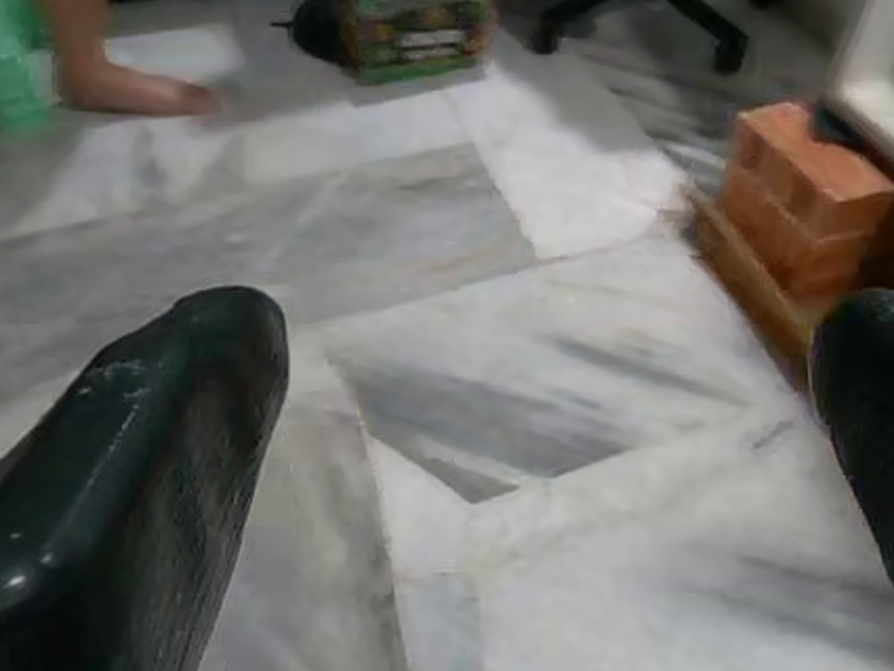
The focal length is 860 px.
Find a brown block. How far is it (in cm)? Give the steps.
Pixel: (836, 194)
Edge pixels: (742, 115), (874, 226)
Apparent size = √((874 − 742)² + (226 − 115)²) = 172 px
Physical size ≈ 20.9 cm
Distance from the camera = focal length × physical size / apparent size = 860 × 20.9 / 172 = 104.5 cm
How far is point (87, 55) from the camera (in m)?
1.235
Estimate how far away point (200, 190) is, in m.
1.203
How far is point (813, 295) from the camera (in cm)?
106.2
